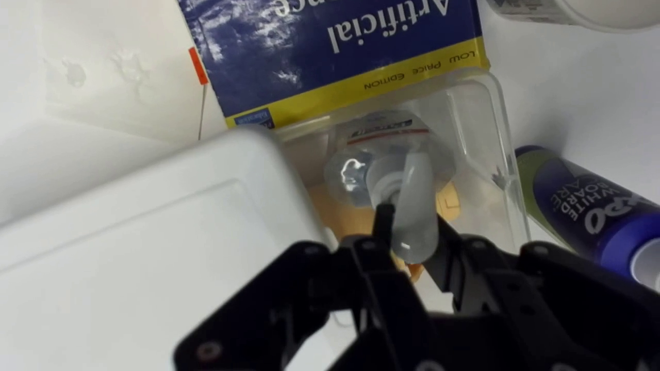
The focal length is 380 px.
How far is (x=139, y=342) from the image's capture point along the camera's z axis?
22.9 centimetres

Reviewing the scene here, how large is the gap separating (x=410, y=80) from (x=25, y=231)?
240 millimetres

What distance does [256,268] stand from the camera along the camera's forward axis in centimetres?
21.3

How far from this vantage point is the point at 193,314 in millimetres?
224

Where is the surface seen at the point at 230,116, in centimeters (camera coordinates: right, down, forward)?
(-7.1, -4.9, 26.4)

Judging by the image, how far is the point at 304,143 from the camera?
277mm

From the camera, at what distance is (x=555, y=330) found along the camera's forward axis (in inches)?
3.19

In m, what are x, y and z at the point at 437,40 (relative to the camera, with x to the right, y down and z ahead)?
(0.068, -0.095, 0.246)

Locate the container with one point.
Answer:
(487, 129)

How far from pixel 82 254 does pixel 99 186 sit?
0.135ft

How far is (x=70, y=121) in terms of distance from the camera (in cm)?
30.7

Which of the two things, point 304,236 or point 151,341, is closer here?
point 304,236

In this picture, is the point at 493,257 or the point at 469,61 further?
the point at 469,61

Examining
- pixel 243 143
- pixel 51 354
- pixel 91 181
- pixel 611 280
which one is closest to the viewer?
pixel 611 280

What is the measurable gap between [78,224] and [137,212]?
0.107 ft

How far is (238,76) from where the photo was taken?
0.841ft

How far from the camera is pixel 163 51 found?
0.29 meters

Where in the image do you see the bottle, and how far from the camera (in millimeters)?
(389, 172), 172 millimeters

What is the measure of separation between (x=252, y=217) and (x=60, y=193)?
232 millimetres
